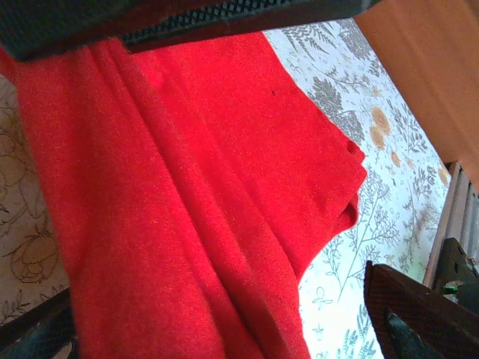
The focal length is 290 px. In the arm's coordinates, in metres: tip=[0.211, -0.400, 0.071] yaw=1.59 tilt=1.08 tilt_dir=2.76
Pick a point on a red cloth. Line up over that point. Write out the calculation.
Red cloth: pixel (227, 197)
Spot straight below the gripper: (165, 296)
Offset right in the image ~ 0.027 m
Offset up in the image ~ 0.055 m
Image right, in the arm's axes = (cos(yaw), sin(yaw)) = (cos(1.59), sin(1.59)) = (-0.019, 1.000)
Image up, in the arm's axes = (-sin(yaw), cos(yaw)) = (-1.000, -0.019)
Move = offset right * image right + offset up * image up = 0.027 * (-0.019, 1.000) + 0.055 * (-1.000, -0.019) = (-0.056, 0.026) m
Target = tip + move = (0.211, -0.400) + (-0.056, 0.026) = (0.155, -0.374) m
Distance to move = sqrt((-0.056)**2 + 0.026**2) = 0.062 m
Lined up already (within 0.02 m)? 0.062 >= 0.02, so no
